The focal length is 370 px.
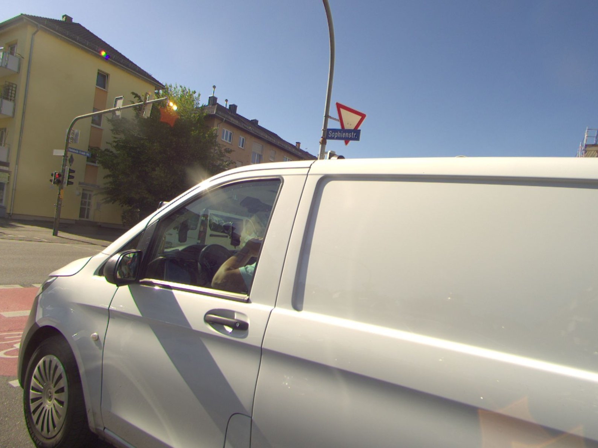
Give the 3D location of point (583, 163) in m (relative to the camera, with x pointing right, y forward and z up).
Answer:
(0.80, 1.05, 0.16)

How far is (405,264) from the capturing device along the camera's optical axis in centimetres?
153

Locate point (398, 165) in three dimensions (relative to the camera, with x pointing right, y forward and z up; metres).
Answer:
(0.33, 1.25, 0.19)

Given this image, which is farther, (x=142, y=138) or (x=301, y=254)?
(x=142, y=138)

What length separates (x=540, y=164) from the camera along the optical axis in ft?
3.43

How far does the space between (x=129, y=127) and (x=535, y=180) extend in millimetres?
27212

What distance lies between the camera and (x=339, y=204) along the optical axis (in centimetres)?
158

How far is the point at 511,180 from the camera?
43.1 inches

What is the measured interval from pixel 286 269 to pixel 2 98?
100 feet

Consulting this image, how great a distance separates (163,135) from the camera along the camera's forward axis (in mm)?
23809

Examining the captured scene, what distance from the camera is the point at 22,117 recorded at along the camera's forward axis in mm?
23136

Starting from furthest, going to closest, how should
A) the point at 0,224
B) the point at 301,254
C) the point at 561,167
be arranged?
1. the point at 0,224
2. the point at 301,254
3. the point at 561,167

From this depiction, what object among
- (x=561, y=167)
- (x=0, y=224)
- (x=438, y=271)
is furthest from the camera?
(x=0, y=224)

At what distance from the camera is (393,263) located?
1.56 m

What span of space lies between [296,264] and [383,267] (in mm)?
1837

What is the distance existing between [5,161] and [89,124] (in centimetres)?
598

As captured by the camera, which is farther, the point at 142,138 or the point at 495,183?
the point at 142,138

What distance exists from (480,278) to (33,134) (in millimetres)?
29268

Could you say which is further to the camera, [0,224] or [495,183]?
[0,224]

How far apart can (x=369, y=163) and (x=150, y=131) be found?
2597cm

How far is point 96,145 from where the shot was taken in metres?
27.4

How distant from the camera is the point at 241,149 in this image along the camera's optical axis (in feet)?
136

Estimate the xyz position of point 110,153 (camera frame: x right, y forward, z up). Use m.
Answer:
(-14.17, 27.51, 5.10)
